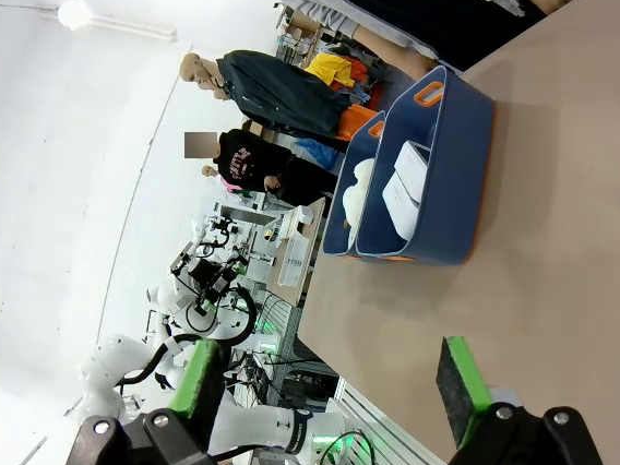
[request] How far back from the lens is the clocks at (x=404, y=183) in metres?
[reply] 0.55 m
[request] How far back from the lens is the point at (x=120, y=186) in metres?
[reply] 3.83 m
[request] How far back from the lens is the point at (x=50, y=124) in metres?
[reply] 3.58 m
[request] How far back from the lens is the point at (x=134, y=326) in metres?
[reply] 3.78 m
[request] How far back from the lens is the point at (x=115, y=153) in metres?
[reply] 3.82 m
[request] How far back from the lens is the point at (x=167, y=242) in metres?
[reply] 3.96 m
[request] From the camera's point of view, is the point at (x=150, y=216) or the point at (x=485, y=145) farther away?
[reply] the point at (x=150, y=216)
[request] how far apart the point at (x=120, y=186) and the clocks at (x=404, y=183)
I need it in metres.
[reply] 3.93 m
